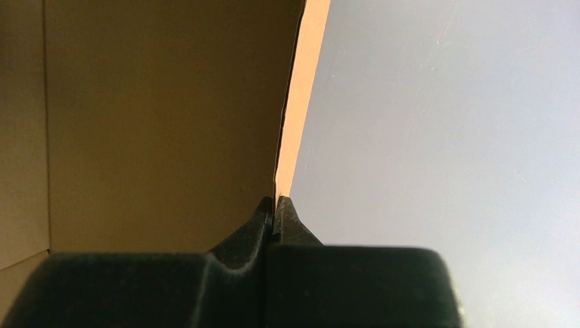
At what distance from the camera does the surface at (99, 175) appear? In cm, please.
The depth of the surface at (99, 175) is 21.2 cm.
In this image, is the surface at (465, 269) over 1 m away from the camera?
no
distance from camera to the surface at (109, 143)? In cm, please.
From the viewpoint of this photo, the surface at (109, 143) is 20.4 cm away.
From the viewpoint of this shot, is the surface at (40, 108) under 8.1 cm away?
no
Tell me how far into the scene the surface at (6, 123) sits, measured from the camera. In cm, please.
The depth of the surface at (6, 123) is 18.7 cm.
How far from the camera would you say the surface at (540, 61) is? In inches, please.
Looking through the camera, the surface at (540, 61) is about 17.4 in away.
